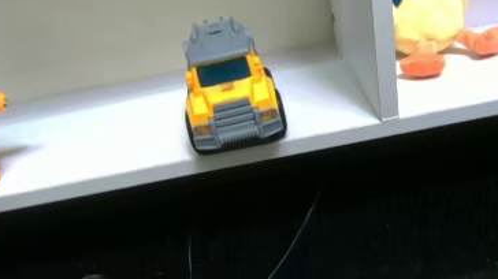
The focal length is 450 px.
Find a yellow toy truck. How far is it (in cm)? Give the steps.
Pixel: (234, 118)
Opposite edges: (188, 91), (269, 74)
Size in pixels = sqrt((269 - 188)^2 + (91 - 74)^2) = 83 px
Physical size ≈ 5.2 cm
Distance = focal length * physical size / size in pixels = 450 * 5.2 / 83 = 28.2 cm
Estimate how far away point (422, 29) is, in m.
0.34
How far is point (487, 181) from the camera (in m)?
0.38
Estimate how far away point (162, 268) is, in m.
0.35
